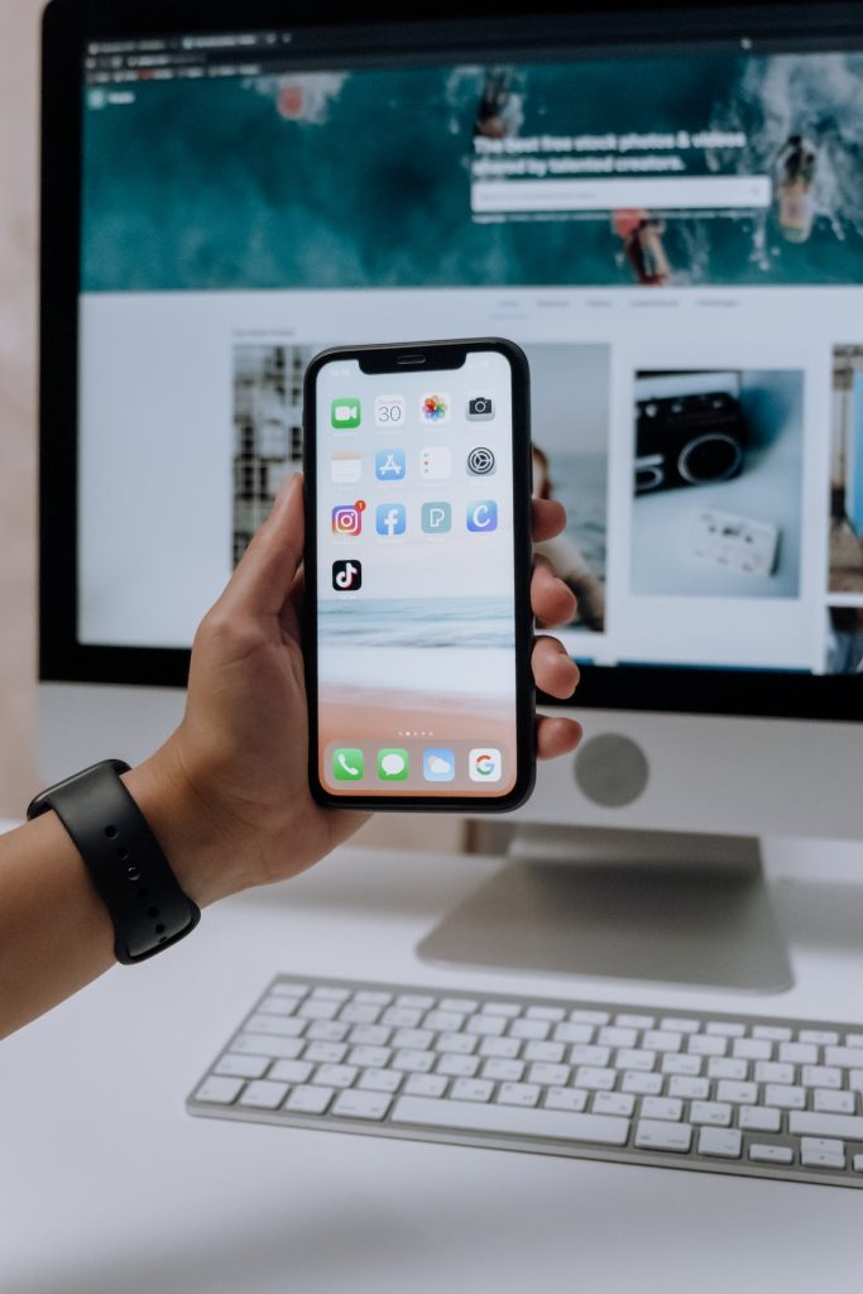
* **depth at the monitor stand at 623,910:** 88.5 cm.
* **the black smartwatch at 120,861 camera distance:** 66.2 cm.
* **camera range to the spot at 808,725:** 81.9 cm.
